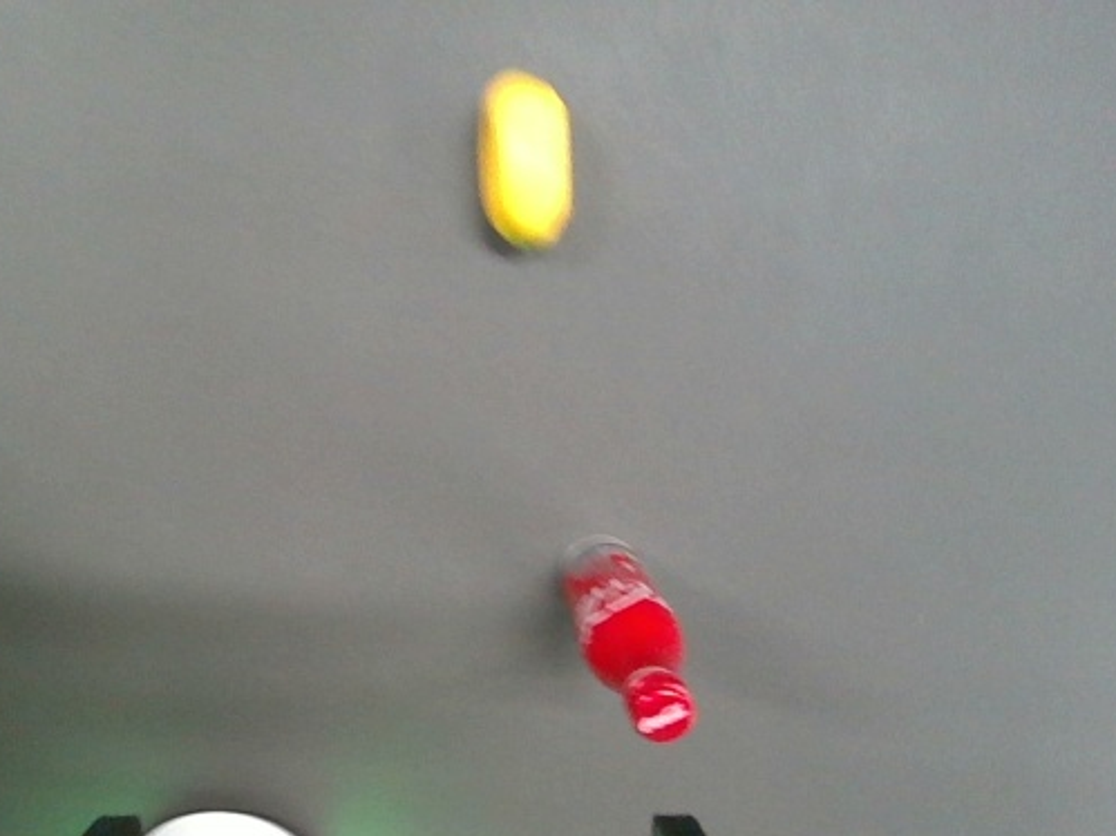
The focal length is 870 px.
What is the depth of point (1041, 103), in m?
0.473
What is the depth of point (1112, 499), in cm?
53.7
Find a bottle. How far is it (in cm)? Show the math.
Location: (627, 631)
Endpoints: (582, 654), (676, 623)
Span in pixels = √((676 - 582)² + (654 - 623)²) = 99 px
Physical span ≈ 4.8 cm
Distance = focal length × physical span / span in pixels = 870 × 4.8 / 99 = 42.2 cm
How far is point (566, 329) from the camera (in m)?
0.507
